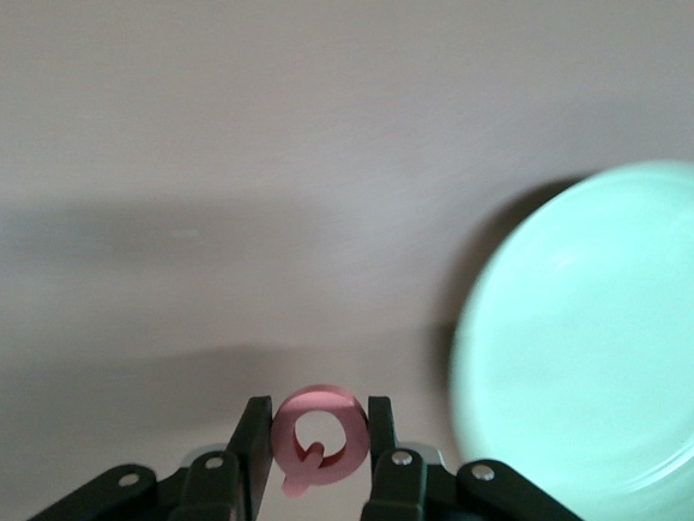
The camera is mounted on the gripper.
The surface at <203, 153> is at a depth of 8.6 inches.
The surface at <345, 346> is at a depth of 9.3 inches.
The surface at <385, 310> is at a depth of 9.3 inches.
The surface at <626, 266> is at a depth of 9.7 inches.
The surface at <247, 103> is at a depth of 8.7 inches.
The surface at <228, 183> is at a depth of 8.7 inches.
